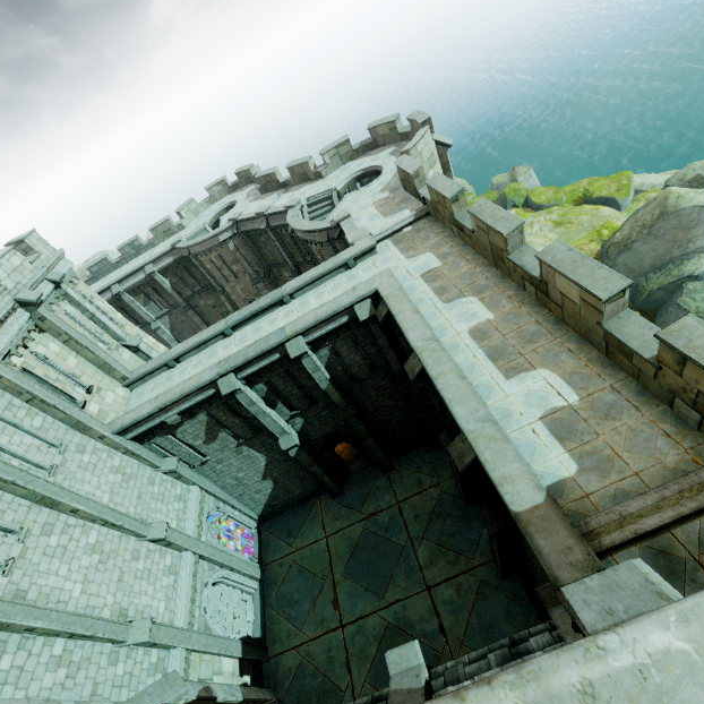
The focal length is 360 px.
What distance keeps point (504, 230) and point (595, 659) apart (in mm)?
11100

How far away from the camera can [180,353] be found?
17210mm

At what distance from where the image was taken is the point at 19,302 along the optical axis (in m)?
14.3

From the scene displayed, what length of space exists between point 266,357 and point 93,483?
8.00 m

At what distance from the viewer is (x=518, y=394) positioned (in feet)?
29.4

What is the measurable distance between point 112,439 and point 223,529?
295 inches

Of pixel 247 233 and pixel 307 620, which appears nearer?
pixel 307 620

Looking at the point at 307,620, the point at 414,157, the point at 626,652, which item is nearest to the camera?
the point at 626,652

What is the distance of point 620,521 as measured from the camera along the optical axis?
6.21 metres

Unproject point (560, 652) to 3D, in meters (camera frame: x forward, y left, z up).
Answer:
(1.15, -0.67, -0.96)

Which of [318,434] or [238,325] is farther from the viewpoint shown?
[318,434]

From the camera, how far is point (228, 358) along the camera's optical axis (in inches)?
585

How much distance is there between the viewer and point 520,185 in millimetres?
30419

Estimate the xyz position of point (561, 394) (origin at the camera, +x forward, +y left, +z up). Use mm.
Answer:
(8475, -4923, -995)

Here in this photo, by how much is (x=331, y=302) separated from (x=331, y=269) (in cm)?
273

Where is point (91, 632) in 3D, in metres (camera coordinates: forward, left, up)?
(10.74, 7.80, -8.37)

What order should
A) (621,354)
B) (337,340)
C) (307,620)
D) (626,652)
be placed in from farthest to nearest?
(307,620) → (337,340) → (621,354) → (626,652)

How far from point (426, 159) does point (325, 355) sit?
40.1 ft

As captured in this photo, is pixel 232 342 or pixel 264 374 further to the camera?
pixel 232 342

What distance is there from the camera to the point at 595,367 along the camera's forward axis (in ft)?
28.1

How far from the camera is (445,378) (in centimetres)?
949

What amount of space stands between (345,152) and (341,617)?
27.7 meters

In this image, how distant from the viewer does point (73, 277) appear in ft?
59.8
